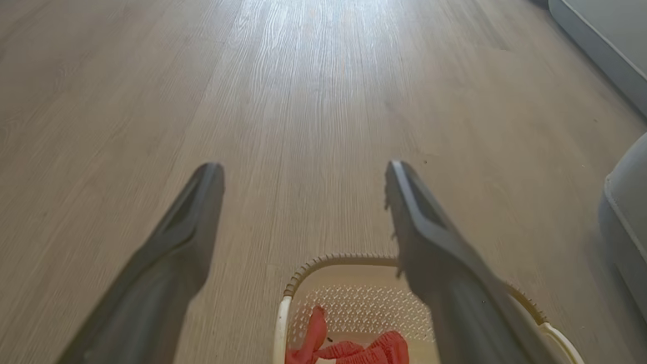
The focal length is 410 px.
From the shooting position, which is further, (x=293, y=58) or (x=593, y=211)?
(x=293, y=58)

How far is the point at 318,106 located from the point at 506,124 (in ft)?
1.574

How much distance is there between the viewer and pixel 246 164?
751mm

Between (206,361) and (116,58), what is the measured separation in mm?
691

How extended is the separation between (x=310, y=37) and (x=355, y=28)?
0.176 meters

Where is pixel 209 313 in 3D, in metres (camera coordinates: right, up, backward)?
(-0.152, -0.173, -0.565)

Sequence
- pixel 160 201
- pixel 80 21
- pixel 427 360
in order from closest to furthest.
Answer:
pixel 427 360 → pixel 160 201 → pixel 80 21

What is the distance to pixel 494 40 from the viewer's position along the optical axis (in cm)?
135.2

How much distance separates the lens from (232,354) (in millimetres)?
539

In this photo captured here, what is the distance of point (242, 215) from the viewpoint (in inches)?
26.69

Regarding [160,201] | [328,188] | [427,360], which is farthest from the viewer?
[328,188]

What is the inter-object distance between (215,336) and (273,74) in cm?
61.7

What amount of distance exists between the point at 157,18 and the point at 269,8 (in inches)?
13.41

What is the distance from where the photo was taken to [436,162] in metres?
0.859

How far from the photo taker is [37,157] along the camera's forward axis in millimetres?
668

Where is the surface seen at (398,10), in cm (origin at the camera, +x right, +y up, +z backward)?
(26.1, 60.7, -137.3)

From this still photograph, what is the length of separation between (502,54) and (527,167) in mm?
554

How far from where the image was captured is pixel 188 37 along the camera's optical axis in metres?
0.992

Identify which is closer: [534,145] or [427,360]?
[427,360]

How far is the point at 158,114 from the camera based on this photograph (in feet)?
2.597

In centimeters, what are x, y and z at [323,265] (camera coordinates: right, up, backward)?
(-0.1, -9.0, -46.5)

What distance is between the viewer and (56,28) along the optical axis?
91.1 cm

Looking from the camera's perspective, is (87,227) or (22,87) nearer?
(87,227)
